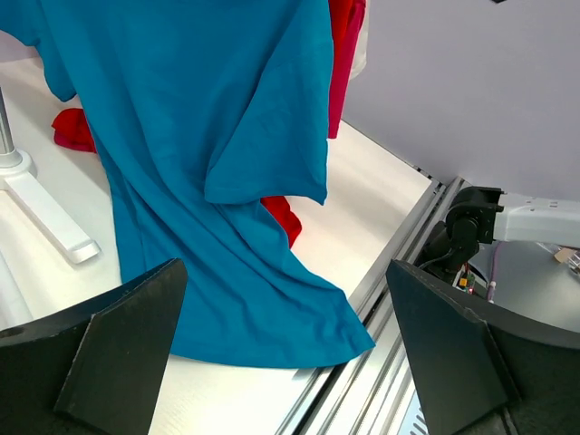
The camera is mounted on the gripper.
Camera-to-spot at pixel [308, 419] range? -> 389mm
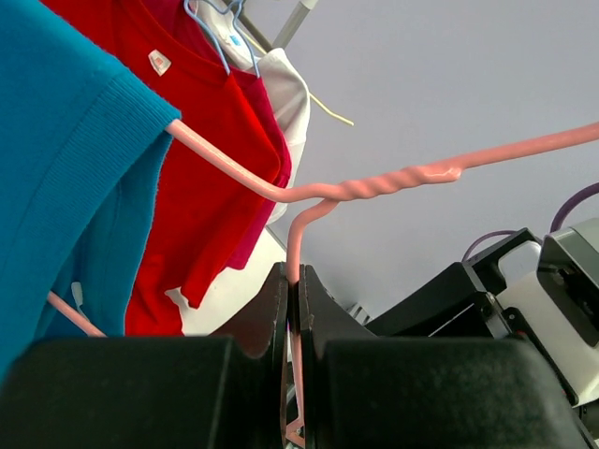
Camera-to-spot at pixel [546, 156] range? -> 650mm
